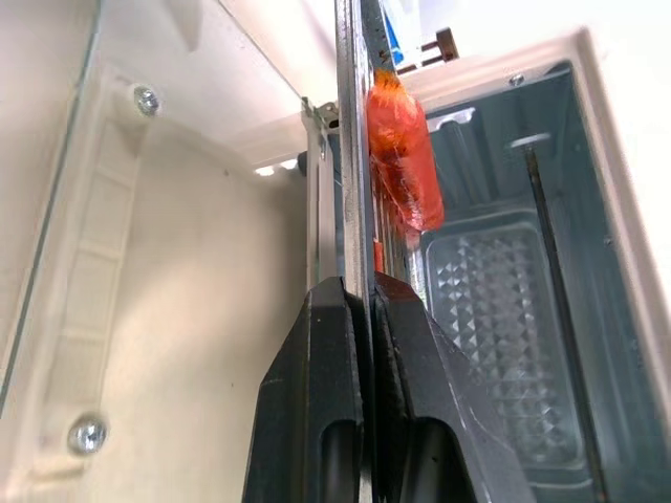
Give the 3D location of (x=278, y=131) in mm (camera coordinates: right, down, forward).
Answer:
(-39, -87, 301)

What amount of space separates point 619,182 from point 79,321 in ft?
0.780

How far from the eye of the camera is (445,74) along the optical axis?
0.251 metres

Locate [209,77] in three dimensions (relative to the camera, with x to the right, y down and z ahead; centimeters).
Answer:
(-7.2, -10.1, 24.1)

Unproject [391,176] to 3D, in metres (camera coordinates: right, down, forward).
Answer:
(0.019, -0.024, 0.133)

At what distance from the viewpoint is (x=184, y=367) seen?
183 mm

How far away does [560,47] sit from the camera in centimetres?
22.4

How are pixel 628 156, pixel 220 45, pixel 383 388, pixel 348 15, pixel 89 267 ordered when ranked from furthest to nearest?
pixel 220 45 > pixel 628 156 > pixel 89 267 > pixel 348 15 > pixel 383 388

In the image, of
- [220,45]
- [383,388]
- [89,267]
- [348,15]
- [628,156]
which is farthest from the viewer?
[220,45]

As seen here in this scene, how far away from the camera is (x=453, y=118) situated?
0.261 meters

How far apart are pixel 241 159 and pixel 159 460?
0.554ft

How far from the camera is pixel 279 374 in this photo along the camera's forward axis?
0.064m

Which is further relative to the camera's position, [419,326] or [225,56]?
[225,56]

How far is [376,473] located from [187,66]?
224 mm

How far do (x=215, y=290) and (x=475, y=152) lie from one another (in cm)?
20.3

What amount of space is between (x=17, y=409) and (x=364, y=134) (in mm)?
129

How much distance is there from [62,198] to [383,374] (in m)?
0.135

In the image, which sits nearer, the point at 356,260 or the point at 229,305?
the point at 356,260

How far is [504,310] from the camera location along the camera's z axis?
340 mm

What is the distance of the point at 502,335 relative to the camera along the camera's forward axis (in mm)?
337

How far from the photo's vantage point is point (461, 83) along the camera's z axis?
0.816 feet

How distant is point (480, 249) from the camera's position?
0.360m

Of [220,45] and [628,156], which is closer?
[628,156]
